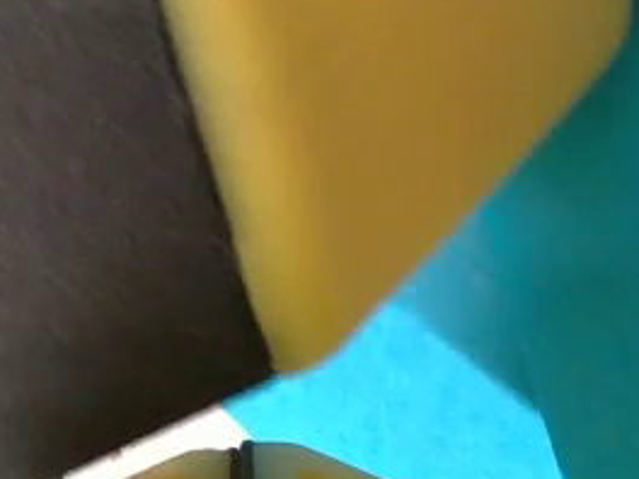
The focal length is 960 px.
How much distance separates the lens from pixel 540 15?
0.228 ft

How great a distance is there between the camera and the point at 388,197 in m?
0.064

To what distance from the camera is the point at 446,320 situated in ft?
0.355

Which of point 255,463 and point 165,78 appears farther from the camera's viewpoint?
point 255,463

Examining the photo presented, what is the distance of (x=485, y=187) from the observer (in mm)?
71

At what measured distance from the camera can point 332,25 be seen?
0.056m

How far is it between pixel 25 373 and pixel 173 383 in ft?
0.035

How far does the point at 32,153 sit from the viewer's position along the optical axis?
0.187 ft

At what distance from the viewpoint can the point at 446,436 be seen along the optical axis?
114mm

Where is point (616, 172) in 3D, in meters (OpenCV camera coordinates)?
(0.027, -0.006, 0.089)

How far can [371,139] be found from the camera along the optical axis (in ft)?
0.202

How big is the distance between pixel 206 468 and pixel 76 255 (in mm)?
31

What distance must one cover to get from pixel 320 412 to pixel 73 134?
7.8cm

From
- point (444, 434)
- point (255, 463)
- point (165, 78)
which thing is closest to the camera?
point (165, 78)

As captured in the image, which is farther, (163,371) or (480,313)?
(480,313)

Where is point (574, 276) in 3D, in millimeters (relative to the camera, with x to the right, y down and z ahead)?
(24, 3, 96)

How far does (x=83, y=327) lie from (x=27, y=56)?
0.066 feet

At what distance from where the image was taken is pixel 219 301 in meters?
0.064

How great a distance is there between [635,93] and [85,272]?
0.166 feet

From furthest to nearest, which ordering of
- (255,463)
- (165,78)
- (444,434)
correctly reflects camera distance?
(444,434), (255,463), (165,78)

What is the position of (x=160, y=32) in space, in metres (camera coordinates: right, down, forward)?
(-0.009, -0.012, 0.053)

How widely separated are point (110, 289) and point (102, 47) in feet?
0.057

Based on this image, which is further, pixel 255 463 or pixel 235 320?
pixel 255 463
